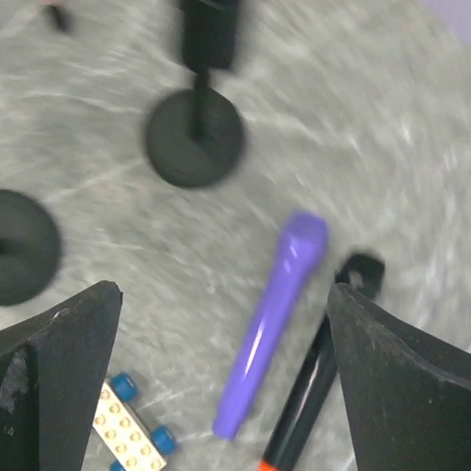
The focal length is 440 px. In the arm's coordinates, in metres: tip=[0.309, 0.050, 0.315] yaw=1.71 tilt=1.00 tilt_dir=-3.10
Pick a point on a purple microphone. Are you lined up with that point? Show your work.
Purple microphone: at (271, 316)
Spot straight below the gripper: (188, 294)
Offset right in the image ≈ 0.081 m
Offset up in the image ≈ -0.021 m
Image right, in the arm's axes = (cos(yaw), sin(yaw)) = (cos(1.71), sin(1.71)) = (-0.139, 0.990)
Image up, in the arm's axes = (-sin(yaw), cos(yaw)) = (-0.990, -0.139)
Move = offset right × image right + offset up × image up = 0.081 × (-0.139, 0.990) + (-0.021) × (-0.990, -0.139) = (0.010, 0.083) m
Target = tip + move = (0.309, 0.050) + (0.010, 0.083) = (0.319, 0.133) m
Distance to move = √(0.010² + 0.083²) = 0.084 m
Lined up (within 0.02 m)? 0.084 ≥ 0.02, so no
